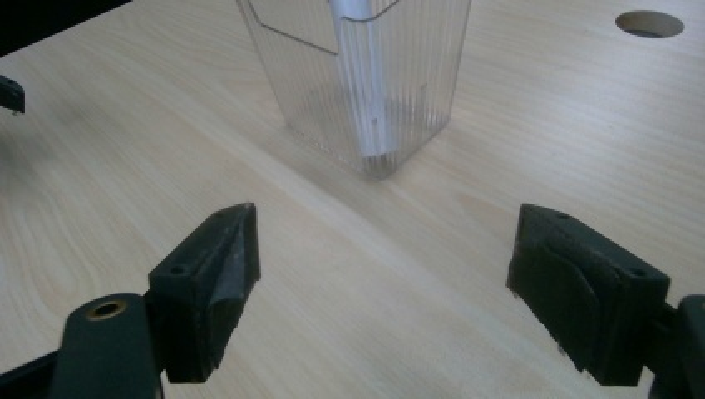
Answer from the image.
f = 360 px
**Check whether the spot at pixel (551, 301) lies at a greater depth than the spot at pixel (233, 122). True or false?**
false

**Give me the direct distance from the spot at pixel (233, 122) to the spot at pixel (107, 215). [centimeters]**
11

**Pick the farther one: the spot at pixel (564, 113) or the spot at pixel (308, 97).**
spot at pixel (564, 113)

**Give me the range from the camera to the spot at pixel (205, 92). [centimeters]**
32

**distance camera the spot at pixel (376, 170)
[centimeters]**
23

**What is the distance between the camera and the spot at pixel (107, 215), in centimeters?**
24

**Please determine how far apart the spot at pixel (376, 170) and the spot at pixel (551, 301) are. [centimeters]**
15

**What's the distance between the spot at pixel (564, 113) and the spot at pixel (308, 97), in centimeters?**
18

